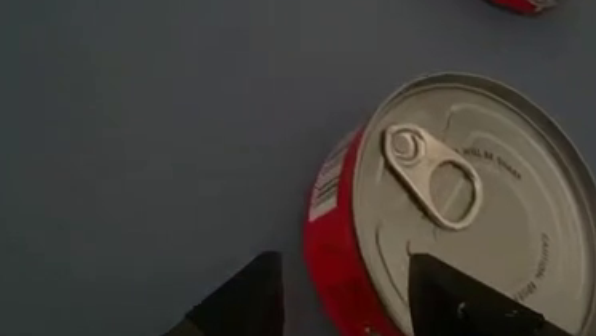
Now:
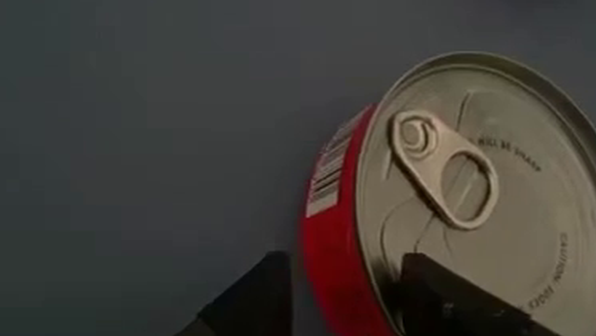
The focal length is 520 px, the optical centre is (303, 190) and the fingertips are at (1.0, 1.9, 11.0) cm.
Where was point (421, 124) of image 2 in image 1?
[410, 135]
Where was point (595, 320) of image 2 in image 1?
[578, 314]
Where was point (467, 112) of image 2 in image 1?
[452, 126]
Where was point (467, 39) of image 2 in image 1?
[451, 57]
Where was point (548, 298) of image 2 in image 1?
[532, 293]
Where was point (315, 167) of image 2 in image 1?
[317, 176]
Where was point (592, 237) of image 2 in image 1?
[571, 238]
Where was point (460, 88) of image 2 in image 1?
[446, 105]
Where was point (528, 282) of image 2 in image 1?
[512, 278]
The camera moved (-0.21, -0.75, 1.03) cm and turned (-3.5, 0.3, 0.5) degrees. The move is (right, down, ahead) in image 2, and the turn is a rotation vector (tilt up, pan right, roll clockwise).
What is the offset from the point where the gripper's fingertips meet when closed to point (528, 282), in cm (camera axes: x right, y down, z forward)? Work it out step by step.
Same point in image 1: (512, 278)
Lens distortion: small
Without the rotation = (512, 278) rotated by (3.5, -0.3, -0.5) degrees = (508, 244)
Shift in y = 244 − 282 = -38 px
Pixels from centre = 244 − 190 = 54 px
Depth = (focal length × move down − pixels from centre × move ahead) ÷ shift = (520 × (-0.75) − 54 × 1.03) ÷ (-38) = (-390 − 55.62) ÷ (-38) = -445.62 ÷ (-38) = 11.7 cm
Right of the camera = (x − centre x) × depth ÷ focal length = (528 − 303) × 11.7 ÷ 520 = 5.1 cm
Down from the camera = (y − centre y) × depth ÷ focal length = (282 − 190) × 11.7 ÷ 520 = 2.1 cm
Offset = (right, down, depth) − fingertips = (5.1, 2.1, 11.7) − (1.0, 1.9, 11.0) = (4.1, 0.2, 0.7) cm
Would closing now pinch that exact spot? maybe
